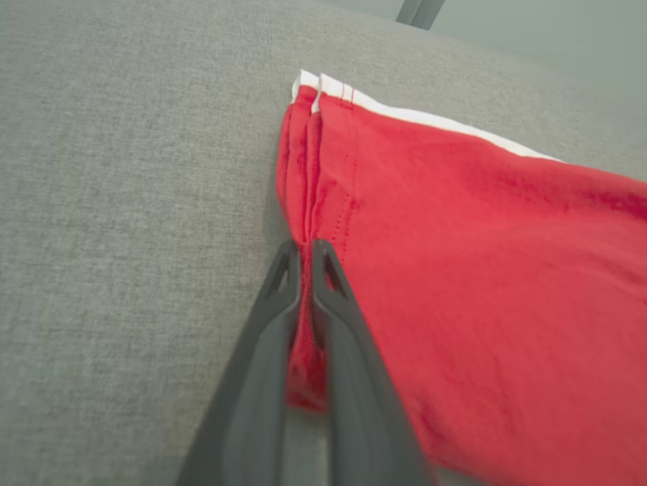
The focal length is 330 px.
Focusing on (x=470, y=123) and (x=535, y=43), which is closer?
(x=470, y=123)

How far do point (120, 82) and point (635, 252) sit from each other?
271 mm

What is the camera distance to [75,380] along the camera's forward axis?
8.6cm

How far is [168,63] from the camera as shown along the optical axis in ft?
0.531

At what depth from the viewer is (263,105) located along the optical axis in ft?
0.539

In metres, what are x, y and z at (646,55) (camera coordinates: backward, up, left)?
(-0.695, 0.398, -0.689)

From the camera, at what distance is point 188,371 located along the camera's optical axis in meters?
0.096

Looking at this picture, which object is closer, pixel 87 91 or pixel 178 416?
pixel 178 416

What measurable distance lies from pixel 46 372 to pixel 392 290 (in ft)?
0.374

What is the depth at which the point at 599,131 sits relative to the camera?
272mm

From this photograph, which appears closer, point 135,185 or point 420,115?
point 135,185

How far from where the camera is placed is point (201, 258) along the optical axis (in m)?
0.114

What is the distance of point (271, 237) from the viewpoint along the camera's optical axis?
0.415ft

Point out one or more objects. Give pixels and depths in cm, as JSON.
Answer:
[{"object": "garment", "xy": [511, 283], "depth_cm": 14.2}]

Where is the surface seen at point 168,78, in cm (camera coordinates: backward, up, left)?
(-15.6, 8.3, 7.8)

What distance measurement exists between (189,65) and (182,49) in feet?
0.050

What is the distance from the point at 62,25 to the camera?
15.7 centimetres

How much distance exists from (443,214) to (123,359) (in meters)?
0.139
